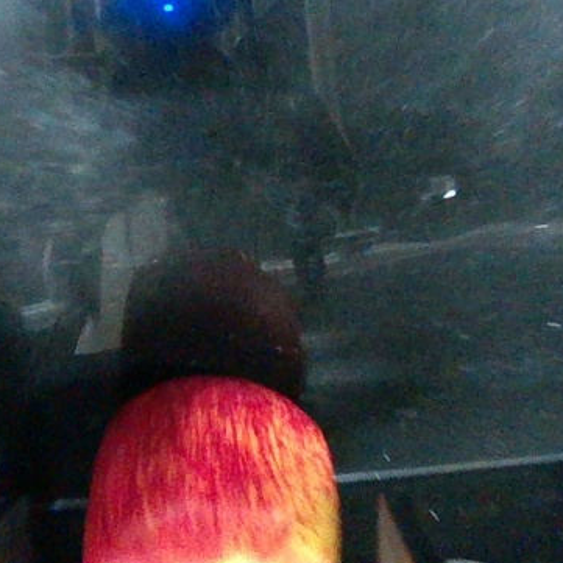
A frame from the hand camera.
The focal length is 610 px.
The apple at [212, 538] — depth? Roughly is fine. -> The depth of the apple at [212, 538] is 0.14 meters.
